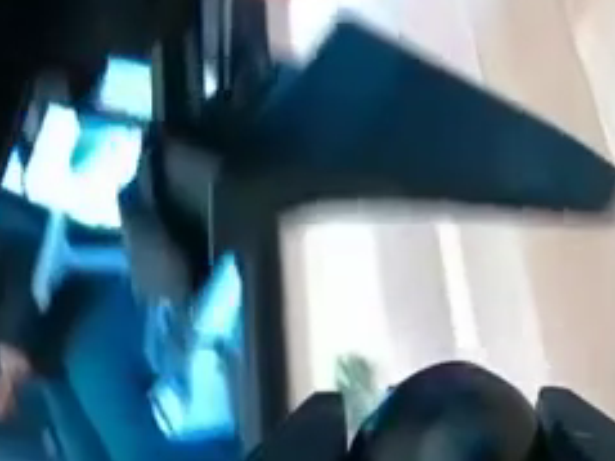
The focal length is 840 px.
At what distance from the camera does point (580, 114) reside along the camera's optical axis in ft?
0.933

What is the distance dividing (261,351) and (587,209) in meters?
0.333

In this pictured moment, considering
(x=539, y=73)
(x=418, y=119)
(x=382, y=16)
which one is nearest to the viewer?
(x=418, y=119)

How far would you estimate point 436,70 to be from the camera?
175mm

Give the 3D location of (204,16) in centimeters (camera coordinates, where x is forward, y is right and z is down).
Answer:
(15.2, -1.8, -3.8)

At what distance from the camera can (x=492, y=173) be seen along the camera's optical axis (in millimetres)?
155

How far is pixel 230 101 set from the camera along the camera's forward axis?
0.554 ft

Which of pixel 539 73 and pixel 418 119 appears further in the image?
pixel 539 73

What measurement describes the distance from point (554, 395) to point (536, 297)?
0.628 feet

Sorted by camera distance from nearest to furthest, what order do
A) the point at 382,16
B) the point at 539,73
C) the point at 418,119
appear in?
the point at 418,119 → the point at 539,73 → the point at 382,16

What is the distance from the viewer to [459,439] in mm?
86

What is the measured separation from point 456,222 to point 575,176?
0.614 feet

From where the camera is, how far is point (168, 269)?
0.185 meters

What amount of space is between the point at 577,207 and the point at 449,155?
0.026m

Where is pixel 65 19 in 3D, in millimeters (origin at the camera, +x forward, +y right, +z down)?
(142, -39, -34)

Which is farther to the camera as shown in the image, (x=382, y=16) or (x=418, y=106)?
(x=382, y=16)

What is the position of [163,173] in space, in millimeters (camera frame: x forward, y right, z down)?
(173, -29, -11)

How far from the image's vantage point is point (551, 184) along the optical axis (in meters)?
0.152

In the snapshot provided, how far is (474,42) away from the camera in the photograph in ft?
1.166

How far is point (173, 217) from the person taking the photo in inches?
6.95

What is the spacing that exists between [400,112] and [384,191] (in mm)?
17

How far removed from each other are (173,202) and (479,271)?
0.172m

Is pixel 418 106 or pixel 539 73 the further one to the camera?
pixel 539 73
